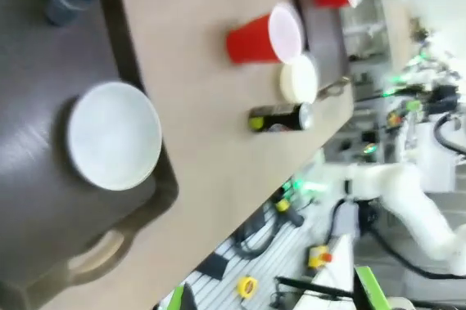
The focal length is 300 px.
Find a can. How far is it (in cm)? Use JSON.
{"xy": [284, 117], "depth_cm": 48.8}
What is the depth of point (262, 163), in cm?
57.7
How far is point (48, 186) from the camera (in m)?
0.271
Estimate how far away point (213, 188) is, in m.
0.476
